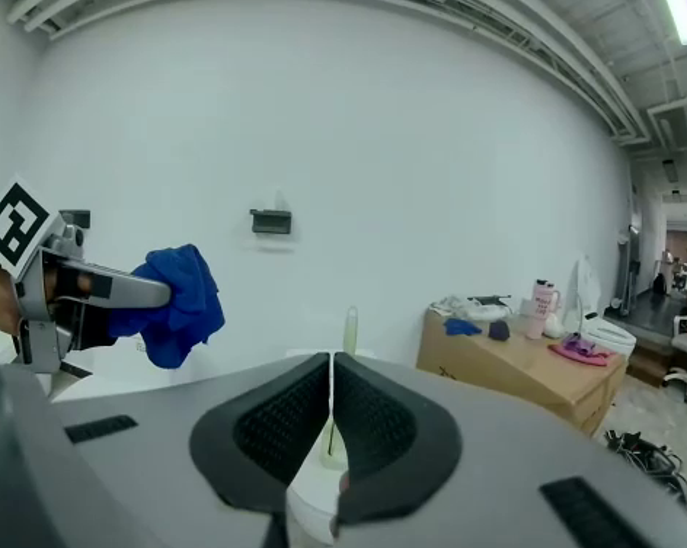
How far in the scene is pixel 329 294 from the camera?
3.289ft

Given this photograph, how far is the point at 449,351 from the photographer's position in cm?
89.4

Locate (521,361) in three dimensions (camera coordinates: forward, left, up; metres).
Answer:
(0.606, -0.595, -0.302)

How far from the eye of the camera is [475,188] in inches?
41.16

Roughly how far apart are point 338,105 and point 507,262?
4.212ft

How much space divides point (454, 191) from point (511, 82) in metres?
1.070

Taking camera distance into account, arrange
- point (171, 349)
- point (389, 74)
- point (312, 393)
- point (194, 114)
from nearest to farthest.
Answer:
point (312, 393), point (171, 349), point (194, 114), point (389, 74)

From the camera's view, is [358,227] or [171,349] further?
[358,227]

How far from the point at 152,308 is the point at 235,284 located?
803 mm

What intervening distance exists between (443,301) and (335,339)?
22.97 inches

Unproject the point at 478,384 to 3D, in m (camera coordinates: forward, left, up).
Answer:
(0.703, -0.492, -0.411)

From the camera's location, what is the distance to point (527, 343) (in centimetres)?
73.4

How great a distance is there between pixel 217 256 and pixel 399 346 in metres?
0.990

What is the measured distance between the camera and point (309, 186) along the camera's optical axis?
903 mm

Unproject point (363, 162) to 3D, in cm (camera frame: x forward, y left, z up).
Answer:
(92.4, -9.3, 50.9)

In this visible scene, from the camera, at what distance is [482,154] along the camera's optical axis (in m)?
1.023

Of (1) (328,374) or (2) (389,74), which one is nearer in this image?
(1) (328,374)

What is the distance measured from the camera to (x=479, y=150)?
1.015 metres

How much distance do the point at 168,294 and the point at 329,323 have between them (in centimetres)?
87.6

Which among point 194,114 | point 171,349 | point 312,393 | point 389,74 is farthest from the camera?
point 389,74

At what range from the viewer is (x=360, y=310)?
1043mm

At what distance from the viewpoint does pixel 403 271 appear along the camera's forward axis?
1.048m
